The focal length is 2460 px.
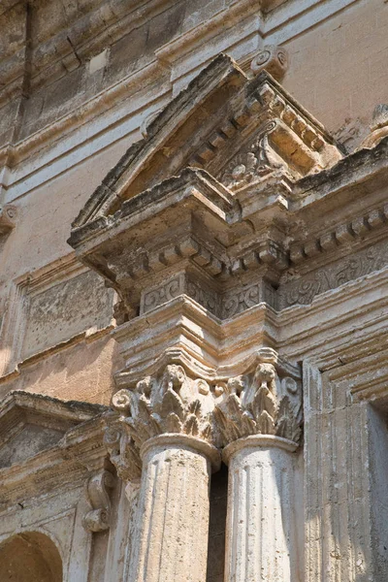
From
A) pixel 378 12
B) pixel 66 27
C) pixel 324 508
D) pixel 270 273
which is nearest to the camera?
pixel 324 508

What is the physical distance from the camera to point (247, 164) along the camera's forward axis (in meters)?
14.7

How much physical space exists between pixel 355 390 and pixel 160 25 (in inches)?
346

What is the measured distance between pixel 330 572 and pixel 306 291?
2.66 meters

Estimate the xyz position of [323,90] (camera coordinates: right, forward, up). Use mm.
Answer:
(902, 17094, 1395)

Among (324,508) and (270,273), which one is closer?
(324,508)

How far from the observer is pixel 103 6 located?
2161 cm

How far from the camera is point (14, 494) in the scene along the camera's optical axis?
1608 centimetres

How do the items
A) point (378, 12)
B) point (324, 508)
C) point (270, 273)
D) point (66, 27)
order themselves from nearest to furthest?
1. point (324, 508)
2. point (270, 273)
3. point (378, 12)
4. point (66, 27)

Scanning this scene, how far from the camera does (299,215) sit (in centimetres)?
1373

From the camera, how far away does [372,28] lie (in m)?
17.1

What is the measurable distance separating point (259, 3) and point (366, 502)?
26.7ft

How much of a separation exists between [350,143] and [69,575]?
3469mm

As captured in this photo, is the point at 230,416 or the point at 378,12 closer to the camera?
the point at 230,416

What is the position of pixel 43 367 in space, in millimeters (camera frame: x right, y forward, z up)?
(-1100, 17906, -555)

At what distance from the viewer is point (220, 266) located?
14.1 m

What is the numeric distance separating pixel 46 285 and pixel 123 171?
396cm

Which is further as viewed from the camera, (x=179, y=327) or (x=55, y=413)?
(x=55, y=413)

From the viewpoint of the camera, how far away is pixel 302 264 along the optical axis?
1391cm

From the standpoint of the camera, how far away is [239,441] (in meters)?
12.6

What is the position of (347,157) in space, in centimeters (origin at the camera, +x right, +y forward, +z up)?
(84, 1334, 72)

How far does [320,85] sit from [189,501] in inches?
221

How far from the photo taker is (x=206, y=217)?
13.8 metres
